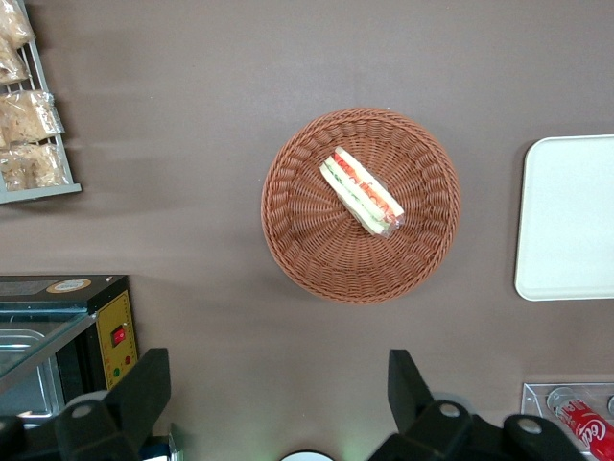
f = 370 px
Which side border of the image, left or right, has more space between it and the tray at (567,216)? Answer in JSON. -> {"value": "left"}
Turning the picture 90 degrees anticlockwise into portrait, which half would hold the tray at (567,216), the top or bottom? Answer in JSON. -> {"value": "top"}
